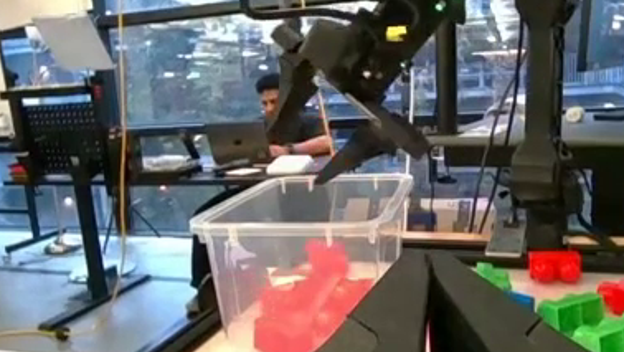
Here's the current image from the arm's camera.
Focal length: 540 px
The camera is separated from the surface at (165, 40) by 3.6 metres.
The actual distance between the surface at (195, 185) and the surface at (537, 129) is close to 1.8 metres.
The surface at (225, 42) lies at roughly 3.5 metres from the camera.
From the viewpoint of this photo, the surface at (35, 129) is 2.4 metres away.
